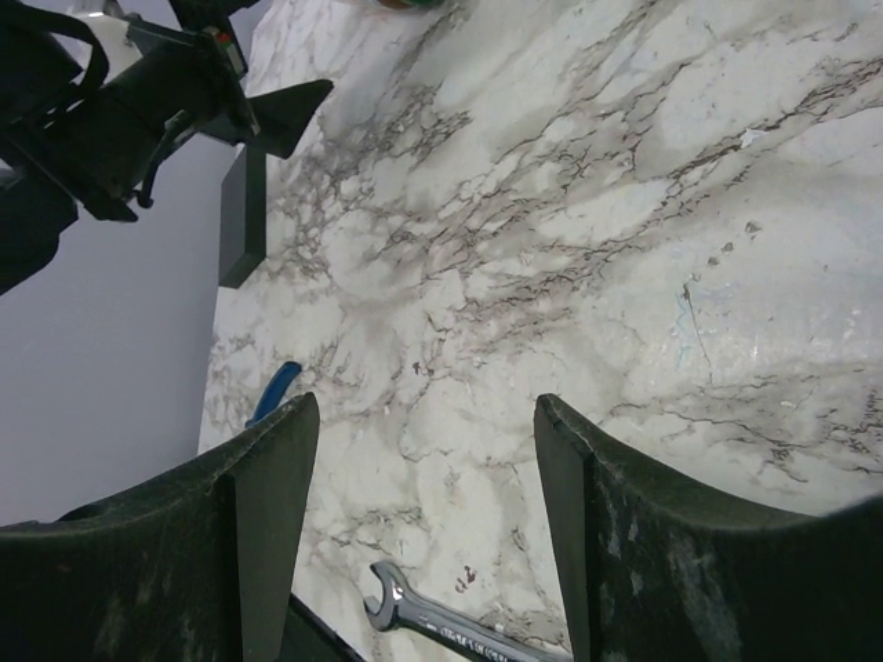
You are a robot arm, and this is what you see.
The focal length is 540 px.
What is the forward (approach-axis) distance from the jaw tips to the marble (centimetres)? Round it.
Answer: 14 centimetres
Before grasping the marble, should you move the gripper right? Yes or no?
Answer: yes
